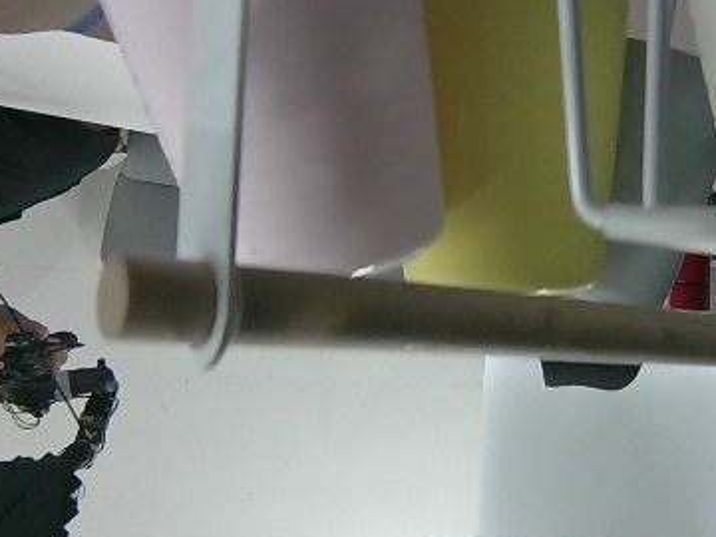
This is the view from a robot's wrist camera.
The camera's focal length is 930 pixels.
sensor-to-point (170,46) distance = 20.0 centimetres
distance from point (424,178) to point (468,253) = 3.4 centimetres
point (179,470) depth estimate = 264.4 centimetres
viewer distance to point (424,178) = 21.5 centimetres
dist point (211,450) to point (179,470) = 10.0 centimetres
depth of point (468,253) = 24.1 centimetres
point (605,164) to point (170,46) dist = 11.9 centimetres
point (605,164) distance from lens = 24.9 centimetres
